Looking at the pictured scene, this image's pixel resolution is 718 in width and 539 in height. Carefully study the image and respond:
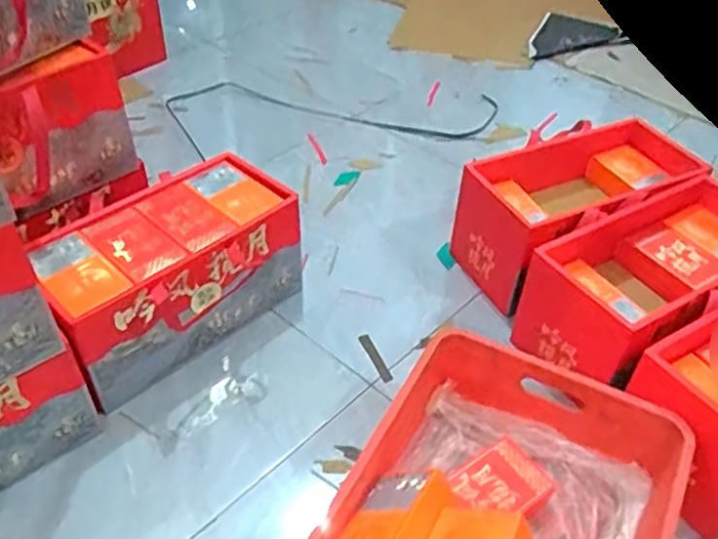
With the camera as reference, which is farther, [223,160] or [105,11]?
[105,11]

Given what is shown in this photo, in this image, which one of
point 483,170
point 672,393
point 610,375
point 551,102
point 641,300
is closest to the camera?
point 672,393

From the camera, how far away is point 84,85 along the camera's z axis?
104.5 cm

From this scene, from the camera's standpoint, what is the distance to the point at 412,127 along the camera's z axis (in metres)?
1.756

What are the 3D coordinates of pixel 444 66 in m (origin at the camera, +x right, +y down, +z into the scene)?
(0.252, -0.598, 1.987)

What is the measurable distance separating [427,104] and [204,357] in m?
1.049

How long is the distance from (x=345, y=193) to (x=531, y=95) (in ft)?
2.348

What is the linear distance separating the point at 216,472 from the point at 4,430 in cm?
27.9

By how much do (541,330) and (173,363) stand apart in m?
0.591

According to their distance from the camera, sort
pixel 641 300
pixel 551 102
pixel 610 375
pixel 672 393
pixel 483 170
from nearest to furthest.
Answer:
1. pixel 672 393
2. pixel 610 375
3. pixel 641 300
4. pixel 483 170
5. pixel 551 102

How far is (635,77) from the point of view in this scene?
6.301 ft

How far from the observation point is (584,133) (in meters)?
1.307

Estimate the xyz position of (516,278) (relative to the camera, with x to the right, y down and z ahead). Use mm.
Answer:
(264, 16, 1119)

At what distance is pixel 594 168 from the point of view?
133.6 centimetres

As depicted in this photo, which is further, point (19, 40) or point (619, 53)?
point (619, 53)

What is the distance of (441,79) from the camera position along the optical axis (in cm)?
193.3

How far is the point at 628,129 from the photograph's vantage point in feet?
4.324

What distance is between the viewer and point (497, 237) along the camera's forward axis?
1182 mm

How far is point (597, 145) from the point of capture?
1329mm

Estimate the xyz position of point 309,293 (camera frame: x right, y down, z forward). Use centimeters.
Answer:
(-9.1, 4.4, 122.2)

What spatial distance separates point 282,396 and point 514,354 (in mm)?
367

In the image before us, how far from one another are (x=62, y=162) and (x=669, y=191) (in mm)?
1002
